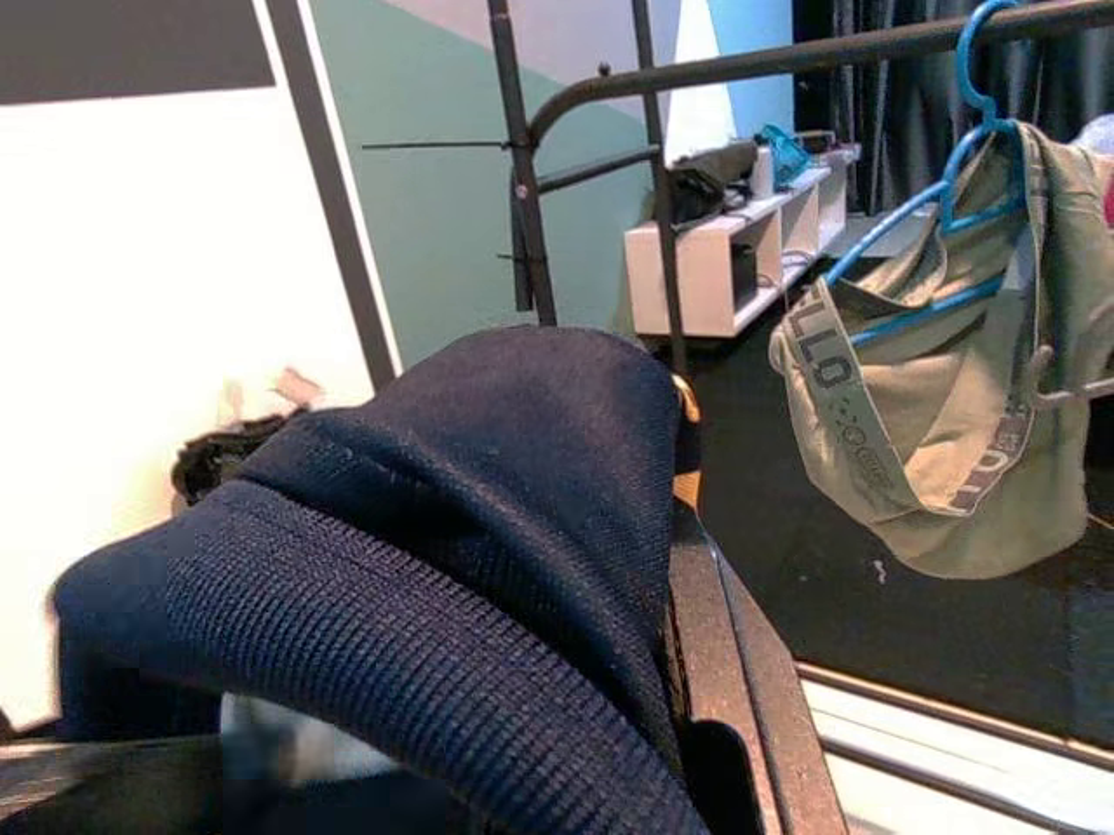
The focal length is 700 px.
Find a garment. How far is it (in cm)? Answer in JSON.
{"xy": [430, 573], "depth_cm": 6.6}
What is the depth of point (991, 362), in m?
0.443
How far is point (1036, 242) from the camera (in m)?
0.420
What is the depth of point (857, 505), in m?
0.459
